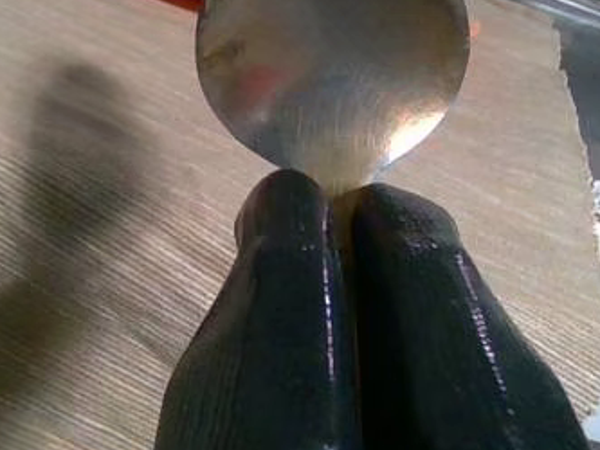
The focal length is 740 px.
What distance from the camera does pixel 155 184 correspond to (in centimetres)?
17.6

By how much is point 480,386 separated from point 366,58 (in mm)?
65

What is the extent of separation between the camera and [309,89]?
11.4cm

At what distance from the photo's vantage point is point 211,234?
0.555ft

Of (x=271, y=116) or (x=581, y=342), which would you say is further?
(x=581, y=342)

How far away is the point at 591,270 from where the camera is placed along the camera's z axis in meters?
0.213

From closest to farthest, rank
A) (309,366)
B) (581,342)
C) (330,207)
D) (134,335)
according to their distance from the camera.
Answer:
(309,366) → (330,207) → (134,335) → (581,342)

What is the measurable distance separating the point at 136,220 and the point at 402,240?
0.322ft

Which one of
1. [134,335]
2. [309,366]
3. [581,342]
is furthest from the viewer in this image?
[581,342]

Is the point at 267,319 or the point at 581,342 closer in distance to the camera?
the point at 267,319

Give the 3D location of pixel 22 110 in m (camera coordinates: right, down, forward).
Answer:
(-0.071, -0.029, 0.182)

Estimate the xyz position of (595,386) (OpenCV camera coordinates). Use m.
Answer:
(0.072, 0.039, 0.184)

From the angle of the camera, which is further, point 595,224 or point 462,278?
point 595,224

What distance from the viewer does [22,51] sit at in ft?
0.679

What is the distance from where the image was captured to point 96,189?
6.62 inches

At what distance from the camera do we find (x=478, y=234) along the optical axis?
20.9cm

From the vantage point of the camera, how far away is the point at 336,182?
0.365ft

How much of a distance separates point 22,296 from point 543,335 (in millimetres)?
123

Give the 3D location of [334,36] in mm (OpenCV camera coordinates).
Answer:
(5, -30, 115)

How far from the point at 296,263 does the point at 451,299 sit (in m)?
0.016

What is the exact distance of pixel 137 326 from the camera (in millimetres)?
163

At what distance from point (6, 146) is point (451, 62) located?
0.107m

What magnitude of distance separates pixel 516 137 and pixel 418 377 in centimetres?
23.1
